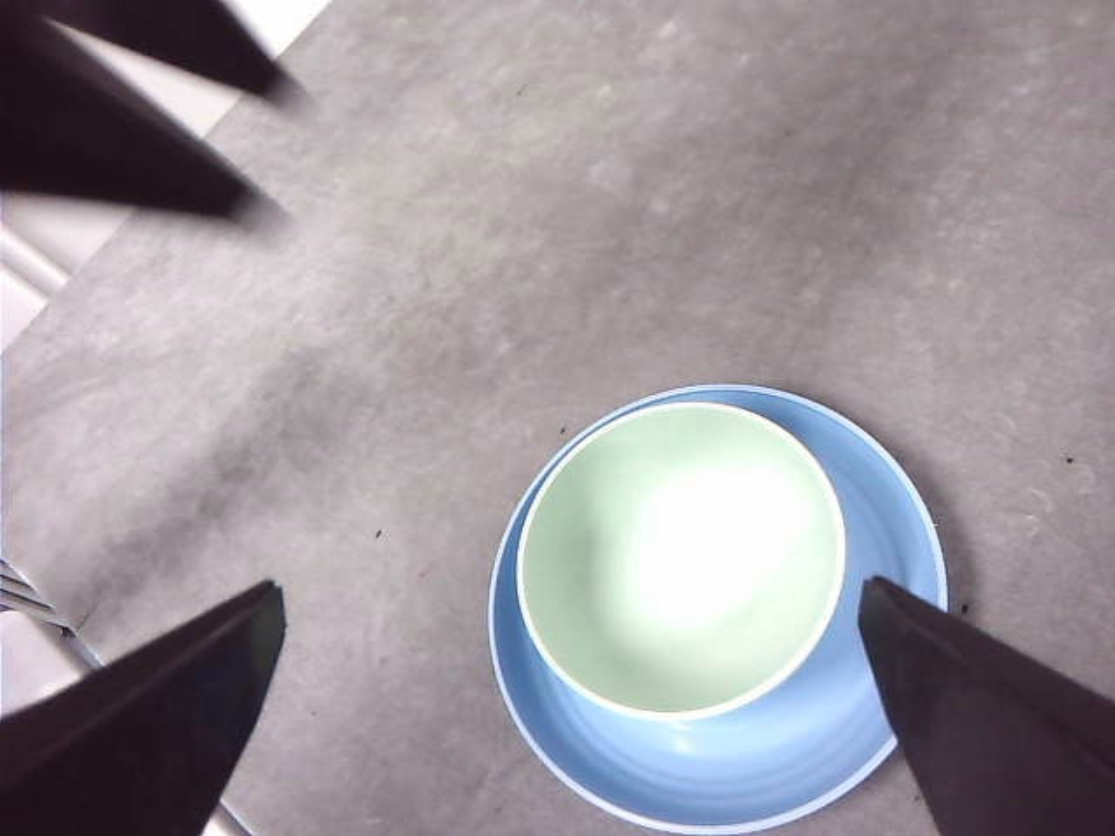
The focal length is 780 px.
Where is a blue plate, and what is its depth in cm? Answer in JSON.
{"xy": [744, 770], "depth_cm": 31.8}
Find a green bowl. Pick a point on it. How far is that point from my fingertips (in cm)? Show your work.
Where the fingertips would meet: pixel (577, 604), depth ≈ 12.3 cm
Green bowl: pixel (680, 579), depth ≈ 36.9 cm
Ahead = object depth − fingertip depth = 36.9 − 12.3 = 24.6 cm
Right of the fingertips ≈ 5.0 cm
Down from the fingertips ≈ 4.7 cm
Total distance = √(ahead² + right² + down²) = √(24.6² + 5.0² + 4.7²) = 25.5 cm
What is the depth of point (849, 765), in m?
0.296
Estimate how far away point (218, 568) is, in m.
0.480
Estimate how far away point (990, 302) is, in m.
0.387
